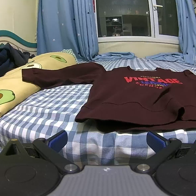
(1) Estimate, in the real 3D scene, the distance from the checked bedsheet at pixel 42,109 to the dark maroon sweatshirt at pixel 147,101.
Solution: 31.5 centimeters
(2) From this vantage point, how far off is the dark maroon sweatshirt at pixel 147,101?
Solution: 33.2 centimeters
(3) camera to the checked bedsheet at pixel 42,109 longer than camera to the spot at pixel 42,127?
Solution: yes
